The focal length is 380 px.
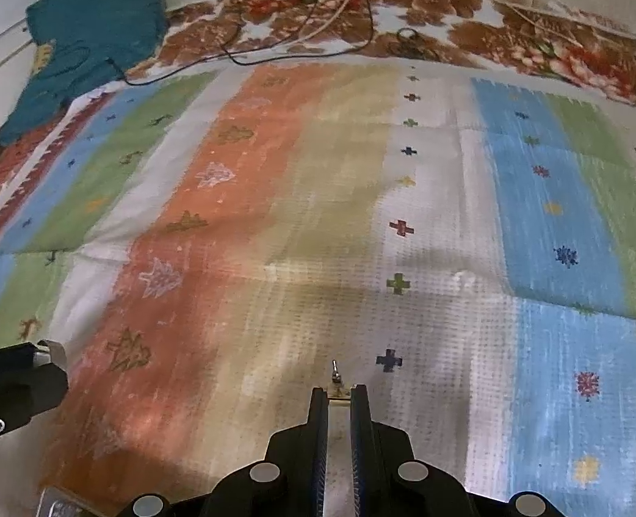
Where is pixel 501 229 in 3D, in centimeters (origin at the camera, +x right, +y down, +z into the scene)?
(15.0, -2.8, 28.5)

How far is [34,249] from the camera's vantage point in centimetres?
34.3

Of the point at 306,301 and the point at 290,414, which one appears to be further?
the point at 306,301

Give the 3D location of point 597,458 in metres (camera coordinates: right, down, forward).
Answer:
(0.178, 0.121, 0.163)

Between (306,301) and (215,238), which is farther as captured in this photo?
(215,238)

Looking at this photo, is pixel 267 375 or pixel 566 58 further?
pixel 566 58

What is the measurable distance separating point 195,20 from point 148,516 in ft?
3.10

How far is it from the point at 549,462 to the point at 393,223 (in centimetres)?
21.0

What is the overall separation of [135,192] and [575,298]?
42.9 cm

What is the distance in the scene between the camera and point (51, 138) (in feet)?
1.76

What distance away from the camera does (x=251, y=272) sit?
0.28m

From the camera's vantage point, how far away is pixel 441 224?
0.29m

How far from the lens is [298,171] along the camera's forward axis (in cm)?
35.6

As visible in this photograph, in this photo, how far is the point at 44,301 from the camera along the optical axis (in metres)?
0.29

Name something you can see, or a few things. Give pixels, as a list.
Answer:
- small gold earring (338,384)

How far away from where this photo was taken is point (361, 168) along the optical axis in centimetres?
34.7

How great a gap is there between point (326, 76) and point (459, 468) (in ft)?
1.60

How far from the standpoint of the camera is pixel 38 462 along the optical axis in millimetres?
189
